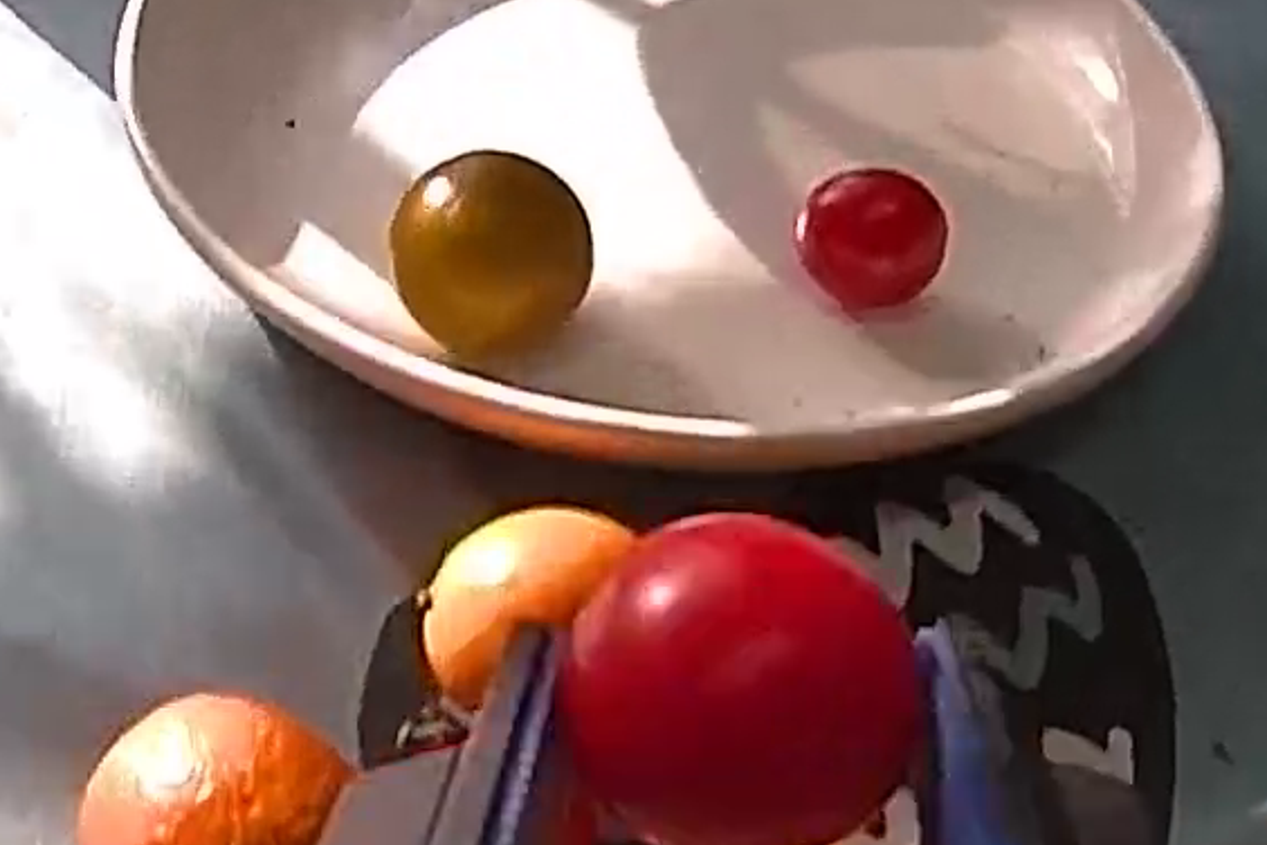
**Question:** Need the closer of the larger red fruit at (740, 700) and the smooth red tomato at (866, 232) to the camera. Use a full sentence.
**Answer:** Between the larger red fruit at (740, 700) and the smooth red tomato at (866, 232), the one closer to the camera is the larger red fruit.

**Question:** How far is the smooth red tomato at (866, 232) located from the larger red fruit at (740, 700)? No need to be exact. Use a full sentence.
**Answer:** The actual distance between the smooth red tomato at (866, 232) and the larger red fruit at (740, 700) is close to 18 cm.

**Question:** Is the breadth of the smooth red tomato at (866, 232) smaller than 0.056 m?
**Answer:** yep

